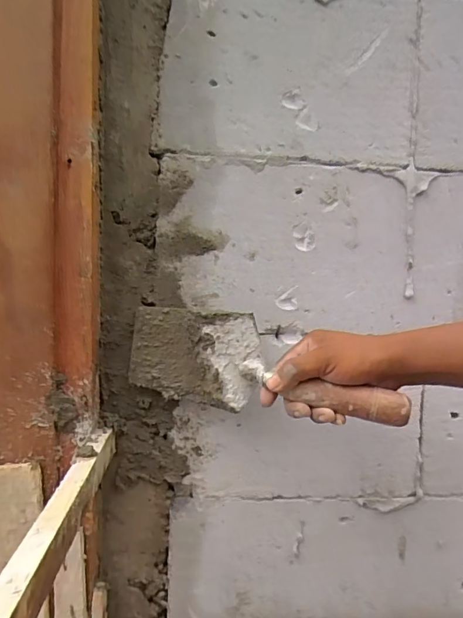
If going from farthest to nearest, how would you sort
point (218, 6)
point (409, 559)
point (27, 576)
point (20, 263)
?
point (409, 559) → point (218, 6) → point (20, 263) → point (27, 576)

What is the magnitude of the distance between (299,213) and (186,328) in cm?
18.7

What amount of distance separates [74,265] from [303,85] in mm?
327

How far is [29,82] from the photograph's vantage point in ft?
1.408

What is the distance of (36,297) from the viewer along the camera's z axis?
0.440 metres

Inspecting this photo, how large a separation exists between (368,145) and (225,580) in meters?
0.551

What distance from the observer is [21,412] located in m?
0.450

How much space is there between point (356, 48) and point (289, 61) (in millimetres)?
79

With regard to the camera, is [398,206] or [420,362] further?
[398,206]

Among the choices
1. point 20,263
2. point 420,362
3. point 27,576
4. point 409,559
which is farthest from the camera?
point 409,559

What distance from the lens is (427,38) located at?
504 mm

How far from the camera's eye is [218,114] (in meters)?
0.495

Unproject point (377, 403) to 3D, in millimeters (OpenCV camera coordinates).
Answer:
(128, 82, 381)

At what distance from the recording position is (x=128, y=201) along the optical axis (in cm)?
49.5

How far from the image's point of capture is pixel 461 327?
373 mm

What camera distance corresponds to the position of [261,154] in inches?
19.71

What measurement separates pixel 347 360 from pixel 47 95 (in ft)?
1.278

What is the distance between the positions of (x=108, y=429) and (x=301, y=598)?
1.072 ft

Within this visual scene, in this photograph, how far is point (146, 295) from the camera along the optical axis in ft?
1.643

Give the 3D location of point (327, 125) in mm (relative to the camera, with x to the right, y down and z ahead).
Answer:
(110, -211, 501)

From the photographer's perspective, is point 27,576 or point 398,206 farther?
point 398,206

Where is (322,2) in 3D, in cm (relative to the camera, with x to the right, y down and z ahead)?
(10.2, -34.5, 49.0)

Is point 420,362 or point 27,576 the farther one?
point 420,362
